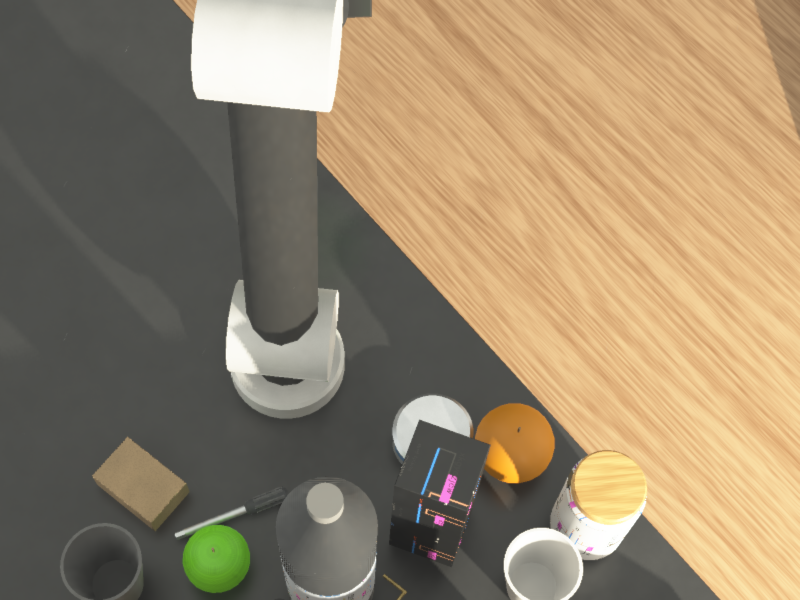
Need depth of the spot at pixel <602, 511> from the camera. In m, please. -> about 1.27 meters
How far does the jar seen at <600, 502> lie from the point of view of this shot (m)? -> about 1.27 meters
What's the depth of the spot at pixel <307, 22> in this frame (m)? -> about 0.99 meters
If I'm looking through this camera, how far away is the cup seen at <103, 564> (m)? -> about 1.38 meters
So how far is the box seen at <141, 483> from the jar seen at <600, 502> (m)? -> about 0.47 meters
From the camera's point of view, is the box seen at <141, 483> more than 0.91 meters away? Answer yes or no. -> yes
In this image, is the spot at pixel <568, 401> over 3.3 meters away from the camera? Answer yes or no. -> no
